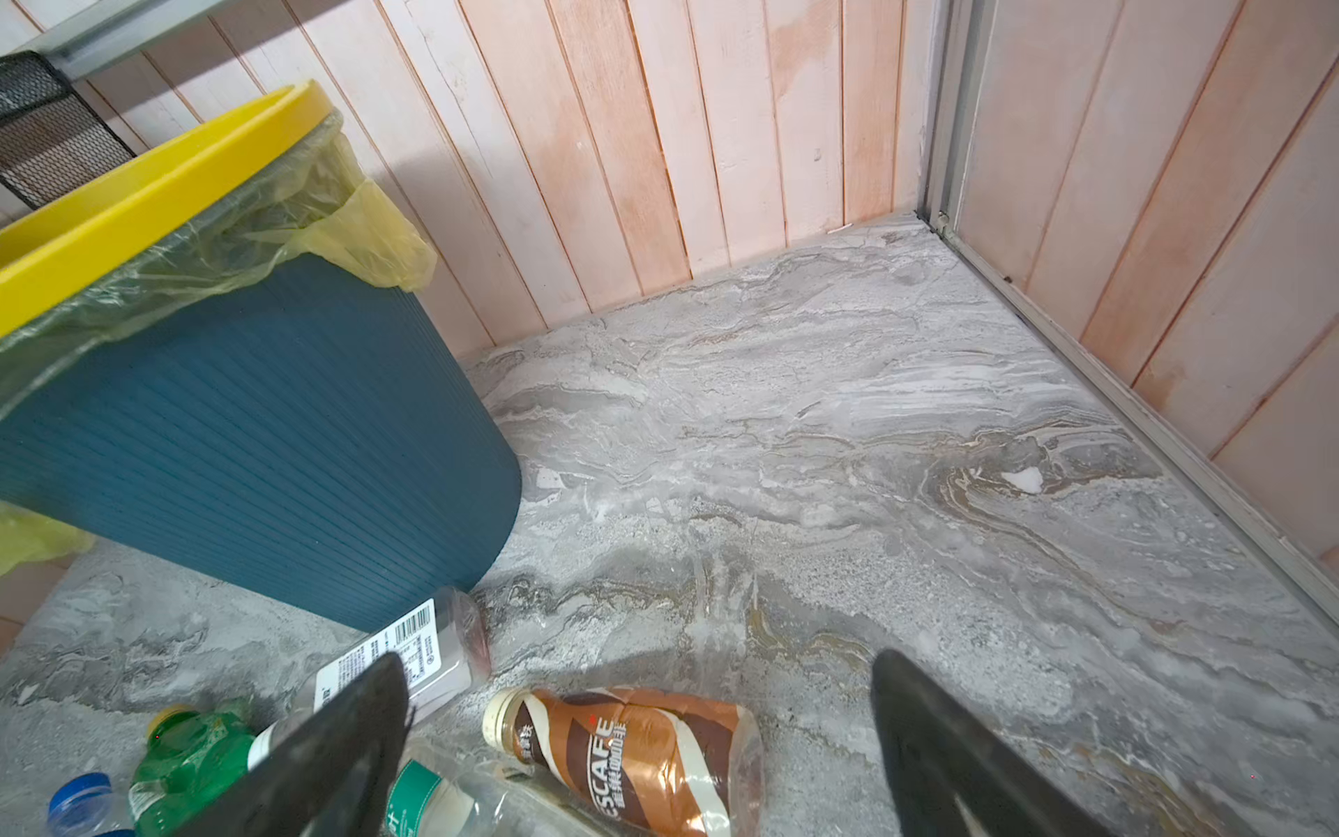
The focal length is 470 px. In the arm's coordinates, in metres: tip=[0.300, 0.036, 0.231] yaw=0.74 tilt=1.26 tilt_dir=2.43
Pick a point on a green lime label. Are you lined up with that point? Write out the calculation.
Green lime label: pixel (411, 792)
Where the gripper would land, going straight down: (766, 805)
Gap right in the picture ≈ -0.187 m
Gap up in the picture ≈ 0.010 m
Picture right, in the arm's axes = (cos(yaw), sin(yaw)) = (cos(0.74), sin(0.74)) = (0.738, 0.674)
Picture up, in the arm's axes = (-sin(yaw), cos(yaw)) = (-0.674, 0.738)
Move = gap right · picture right + gap up · picture up = -0.187 · (0.738, 0.674) + 0.010 · (-0.674, 0.738) = (-0.145, -0.119) m
Target = tip + move = (0.300, 0.036) + (-0.145, -0.119) = (0.155, -0.083) m
Length of the move = √((-0.145)² + (-0.119)²) = 0.188 m
Lined up (within 0.02 m)? 0.188 ≥ 0.02, so no
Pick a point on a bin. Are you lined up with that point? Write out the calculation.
Bin: pixel (244, 420)
Where the gripper would land, going straight down: (766, 805)
Gap right in the picture ≈ -0.199 m
Gap up in the picture ≈ 0.126 m
Picture right, in the arm's axes = (cos(yaw), sin(yaw)) = (cos(0.74), sin(0.74)) = (0.738, 0.674)
Picture up, in the arm's axes = (-sin(yaw), cos(yaw)) = (-0.674, 0.738)
Move = gap right · picture right + gap up · picture up = -0.199 · (0.738, 0.674) + 0.126 · (-0.674, 0.738) = (-0.232, -0.041) m
Target = tip + move = (0.300, 0.036) + (-0.232, -0.041) = (0.068, -0.005) m
Length of the move = √((-0.232)² + (-0.041)²) = 0.236 m
Lined up (within 0.02 m)? 0.236 ≥ 0.02, so no
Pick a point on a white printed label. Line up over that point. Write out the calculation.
White printed label: pixel (406, 637)
Where the gripper would land, going straight down: (766, 805)
Gap right in the picture ≈ -0.227 m
Gap up in the picture ≈ 0.092 m
Picture right, in the arm's axes = (cos(yaw), sin(yaw)) = (cos(0.74), sin(0.74)) = (0.738, 0.674)
Picture up, in the arm's axes = (-sin(yaw), cos(yaw)) = (-0.674, 0.738)
Move = gap right · picture right + gap up · picture up = -0.227 · (0.738, 0.674) + 0.092 · (-0.674, 0.738) = (-0.230, -0.085) m
Target = tip + move = (0.300, 0.036) + (-0.230, -0.085) = (0.070, -0.049) m
Length of the move = √((-0.230)² + (-0.085)²) = 0.245 m
Lined up before the move (within 0.02 m)? 0.245 ≥ 0.02, so no
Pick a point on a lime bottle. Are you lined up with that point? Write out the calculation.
Lime bottle: pixel (192, 765)
Where the gripper would land, going straight down: (766, 805)
Gap right in the picture ≈ -0.389 m
Gap up in the picture ≈ 0.033 m
Picture right, in the arm's axes = (cos(yaw), sin(yaw)) = (cos(0.74), sin(0.74)) = (0.738, 0.674)
Picture up, in the arm's axes = (-sin(yaw), cos(yaw)) = (-0.674, 0.738)
Move = gap right · picture right + gap up · picture up = -0.389 · (0.738, 0.674) + 0.033 · (-0.674, 0.738) = (-0.309, -0.238) m
Target = tip + move = (0.300, 0.036) + (-0.309, -0.238) = (-0.009, -0.202) m
Length of the move = √((-0.309)² + (-0.238)²) = 0.390 m
Lined up (within 0.02 m)? 0.390 ≥ 0.02, so no
